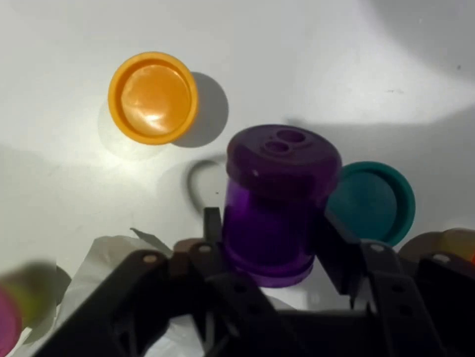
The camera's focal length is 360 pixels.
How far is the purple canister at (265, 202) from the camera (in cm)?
13.8
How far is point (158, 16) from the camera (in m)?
0.248
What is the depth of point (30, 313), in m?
0.231
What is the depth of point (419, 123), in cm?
24.5
